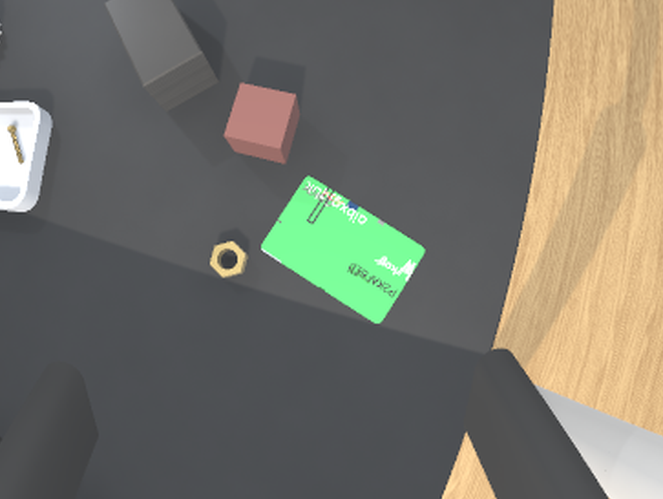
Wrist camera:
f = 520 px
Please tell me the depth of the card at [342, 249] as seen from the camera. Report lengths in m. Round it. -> 0.31 m.
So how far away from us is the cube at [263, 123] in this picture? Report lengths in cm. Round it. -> Approximately 29 cm.
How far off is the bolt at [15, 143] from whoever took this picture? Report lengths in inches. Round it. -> Roughly 12 in from the viewpoint.
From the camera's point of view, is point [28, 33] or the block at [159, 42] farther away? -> I think point [28, 33].
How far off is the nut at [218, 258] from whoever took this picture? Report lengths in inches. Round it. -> I'd say 12 in.
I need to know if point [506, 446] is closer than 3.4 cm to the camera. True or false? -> False
